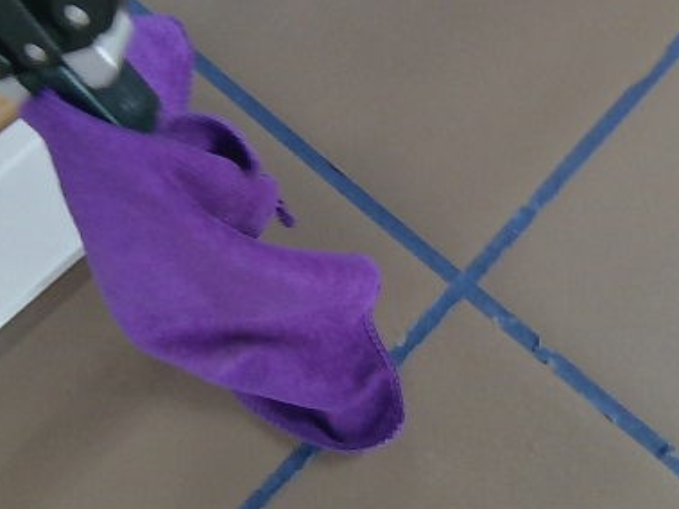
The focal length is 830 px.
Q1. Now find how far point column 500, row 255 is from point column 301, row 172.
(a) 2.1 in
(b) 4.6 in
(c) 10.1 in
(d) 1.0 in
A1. b

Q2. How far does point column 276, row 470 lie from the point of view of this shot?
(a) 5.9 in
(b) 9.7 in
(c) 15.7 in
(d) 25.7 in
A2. c

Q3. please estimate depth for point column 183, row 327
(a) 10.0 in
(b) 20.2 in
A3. a

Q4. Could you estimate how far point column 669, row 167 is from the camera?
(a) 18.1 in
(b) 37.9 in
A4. a

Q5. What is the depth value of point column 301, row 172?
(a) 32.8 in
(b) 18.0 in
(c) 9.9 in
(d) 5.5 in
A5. b

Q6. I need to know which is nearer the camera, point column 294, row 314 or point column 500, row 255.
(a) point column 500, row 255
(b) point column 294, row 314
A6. b

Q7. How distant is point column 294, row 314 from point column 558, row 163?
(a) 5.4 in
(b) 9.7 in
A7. b

